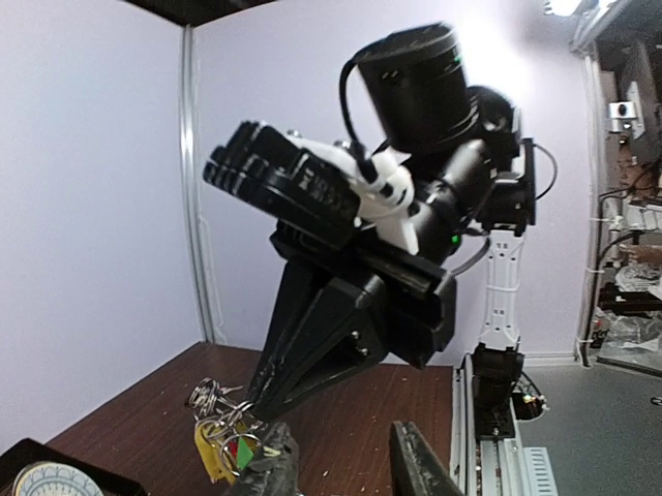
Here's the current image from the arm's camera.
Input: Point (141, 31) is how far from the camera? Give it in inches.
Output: The depth is 26.2 inches.
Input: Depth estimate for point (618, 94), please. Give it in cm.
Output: Point (618, 94) sits about 53.8 centimeters away.
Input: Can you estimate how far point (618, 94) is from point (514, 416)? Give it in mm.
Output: ~711 millimeters
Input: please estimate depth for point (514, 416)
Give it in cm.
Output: Depth: 52.8 centimeters.
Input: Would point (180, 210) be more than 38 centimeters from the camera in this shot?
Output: yes
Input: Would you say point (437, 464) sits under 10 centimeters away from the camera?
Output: yes
